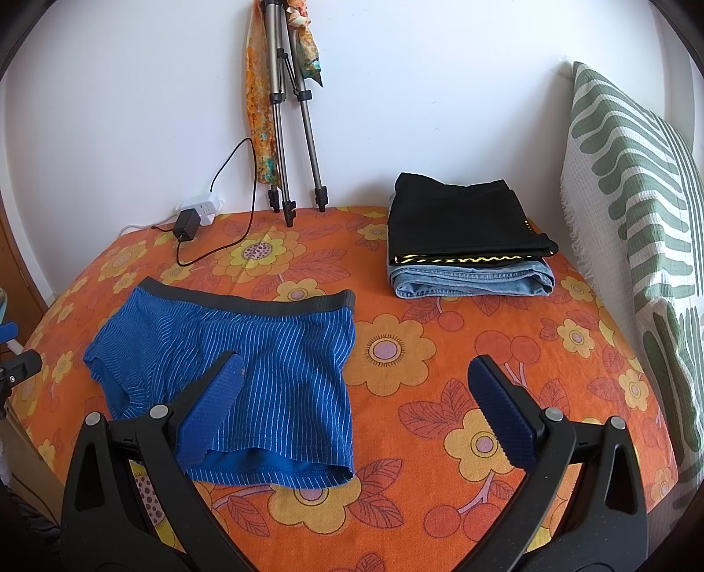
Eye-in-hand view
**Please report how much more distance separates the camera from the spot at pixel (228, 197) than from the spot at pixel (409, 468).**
40.1 cm.

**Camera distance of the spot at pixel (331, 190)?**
55.7 cm.

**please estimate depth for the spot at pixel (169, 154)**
50.0 cm.

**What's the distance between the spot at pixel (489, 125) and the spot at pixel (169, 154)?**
73.0 cm.

